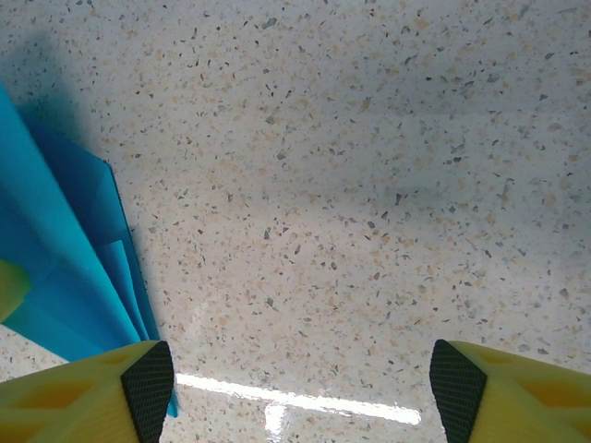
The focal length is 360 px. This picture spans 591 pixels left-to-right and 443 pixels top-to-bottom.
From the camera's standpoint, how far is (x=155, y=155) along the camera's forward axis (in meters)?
0.183

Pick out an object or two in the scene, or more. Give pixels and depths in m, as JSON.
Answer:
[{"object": "blue paper", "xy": [65, 277], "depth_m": 0.194}]

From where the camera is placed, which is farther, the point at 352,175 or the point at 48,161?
the point at 48,161

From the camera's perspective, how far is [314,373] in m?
0.166

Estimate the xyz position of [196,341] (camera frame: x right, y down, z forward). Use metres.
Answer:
(-0.051, 0.059, 0.182)

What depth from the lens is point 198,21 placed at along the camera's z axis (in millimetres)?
174

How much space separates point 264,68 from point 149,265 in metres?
0.114

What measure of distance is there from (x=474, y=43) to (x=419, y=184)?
0.059 metres

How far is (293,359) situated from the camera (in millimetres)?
168

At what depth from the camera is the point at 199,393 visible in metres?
0.183

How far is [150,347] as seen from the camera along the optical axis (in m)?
0.084

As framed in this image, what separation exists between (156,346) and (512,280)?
132 mm

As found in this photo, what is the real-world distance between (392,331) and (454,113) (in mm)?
94

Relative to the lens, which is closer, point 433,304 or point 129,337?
point 433,304

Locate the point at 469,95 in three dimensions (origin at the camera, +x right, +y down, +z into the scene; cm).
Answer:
(6.9, -5.2, 14.4)

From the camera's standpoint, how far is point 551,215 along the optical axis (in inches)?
5.43

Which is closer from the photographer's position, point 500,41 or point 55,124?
point 500,41

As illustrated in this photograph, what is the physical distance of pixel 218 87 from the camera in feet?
0.566
